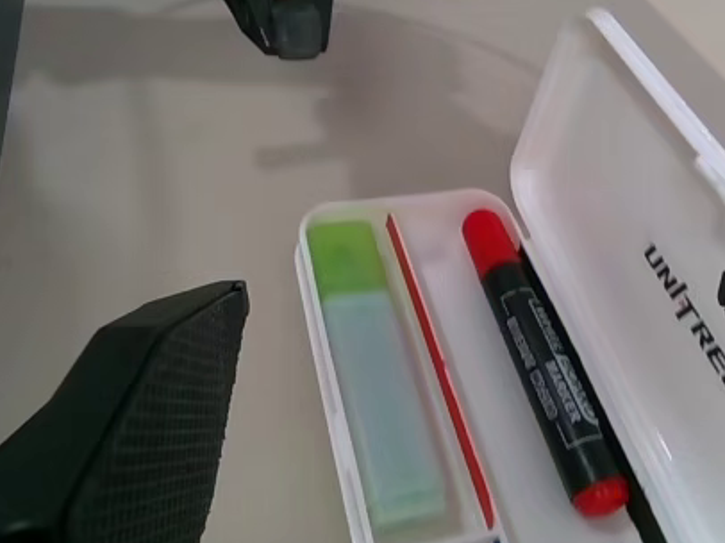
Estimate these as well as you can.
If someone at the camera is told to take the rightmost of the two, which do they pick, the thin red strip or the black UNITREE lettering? The black UNITREE lettering.
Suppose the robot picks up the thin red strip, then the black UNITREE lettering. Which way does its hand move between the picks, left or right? Right.
